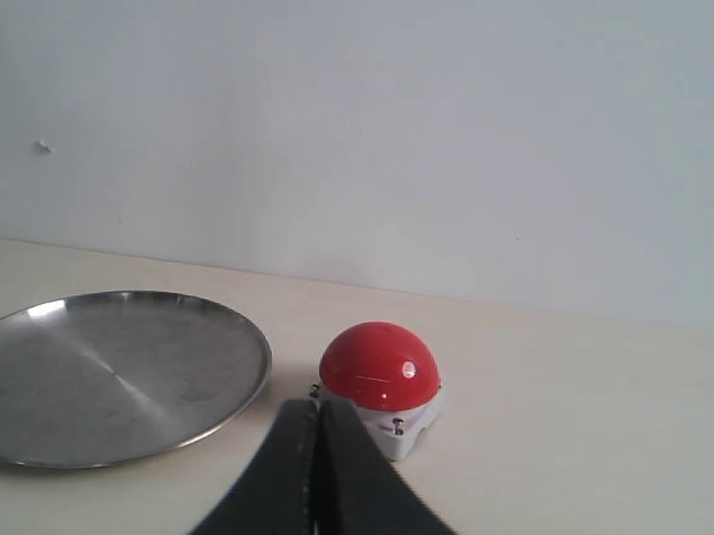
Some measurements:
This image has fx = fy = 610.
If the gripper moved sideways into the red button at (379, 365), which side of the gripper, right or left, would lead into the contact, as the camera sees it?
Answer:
right
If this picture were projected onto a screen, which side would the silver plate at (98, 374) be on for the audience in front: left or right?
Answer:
left
